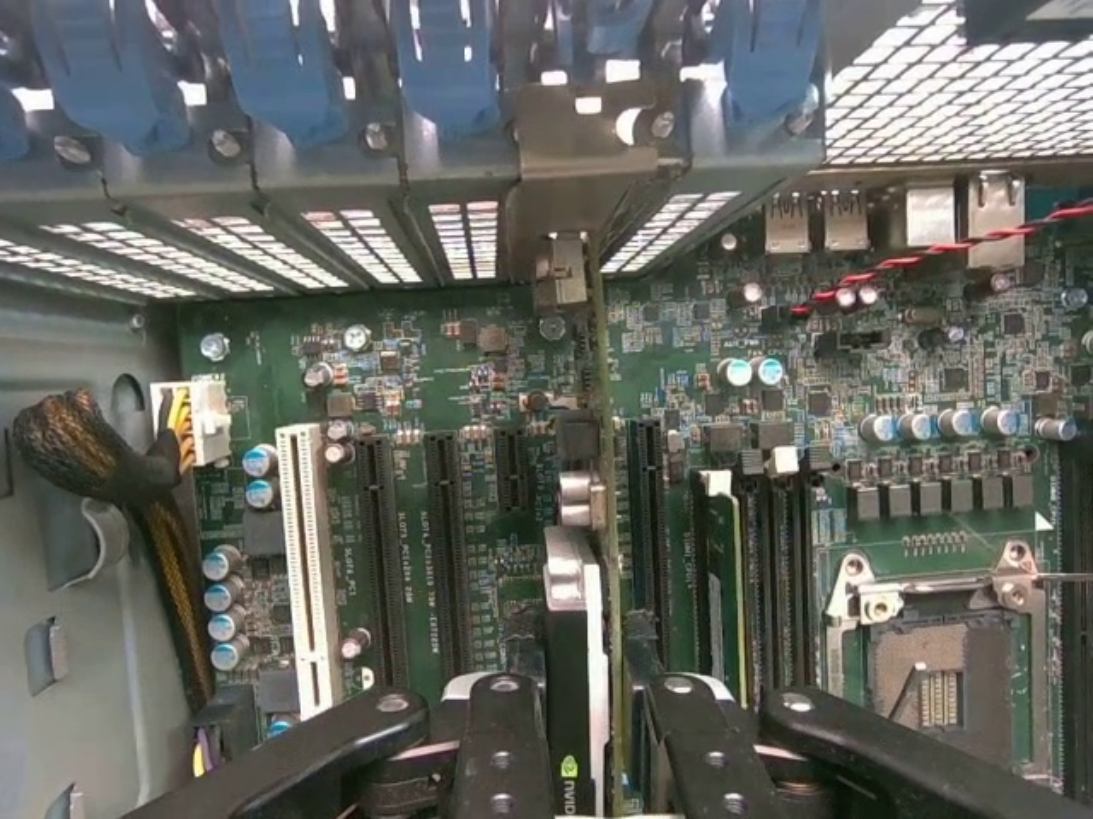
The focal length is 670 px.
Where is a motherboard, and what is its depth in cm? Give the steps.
Location: (837, 490)
Edges: (195, 487), (1057, 506)
Size in the image = √((1057 − 195)² + (506 − 487)²) = 862 px
Actual size ≈ 27.6 cm
Depth = focal length × actual size / size in the image = 670 × 27.6 / 862 = 21.5 cm
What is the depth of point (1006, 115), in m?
0.14
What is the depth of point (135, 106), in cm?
8.2
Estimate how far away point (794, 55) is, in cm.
8.4
